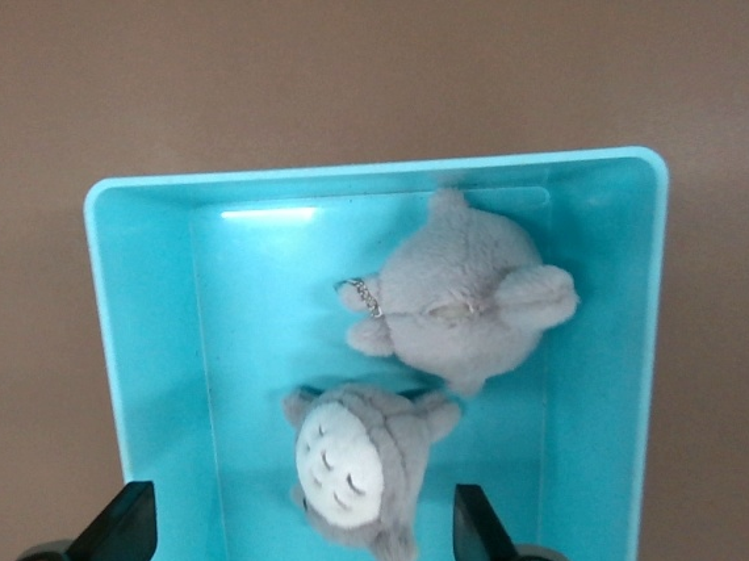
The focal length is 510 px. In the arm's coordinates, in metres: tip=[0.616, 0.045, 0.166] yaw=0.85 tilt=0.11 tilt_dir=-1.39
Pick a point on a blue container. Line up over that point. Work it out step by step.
Blue container: at (149, 394)
Going straight down, the gripper lands at: (335, 385)
Gap right in the image ~ -0.094 m
Gap up in the image ~ 0.008 m
Image right, in the arm's axes = (cos(yaw), sin(yaw)) = (cos(0.85), sin(0.85)) = (0.660, 0.751)
Image up, in the arm's axes = (-sin(yaw), cos(yaw)) = (-0.751, 0.660)
Move = gap right * image right + gap up * image up = -0.094 * (0.660, 0.751) + 0.008 * (-0.751, 0.660) = (-0.068, -0.065) m
Target = tip + move = (0.616, 0.045) + (-0.068, -0.065) = (0.548, -0.020) m
Distance to move = sqrt((-0.068)**2 + (-0.065)**2) = 0.094 m
Already lined up (within 0.02 m)? 0.094 >= 0.02, so no
